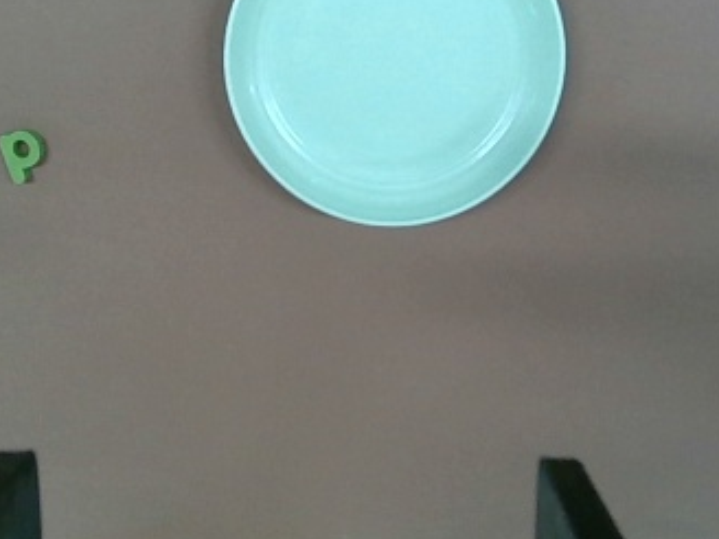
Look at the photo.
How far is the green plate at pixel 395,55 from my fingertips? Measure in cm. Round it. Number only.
37

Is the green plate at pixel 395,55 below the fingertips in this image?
no

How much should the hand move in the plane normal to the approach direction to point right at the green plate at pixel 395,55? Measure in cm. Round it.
4 right / 9 up

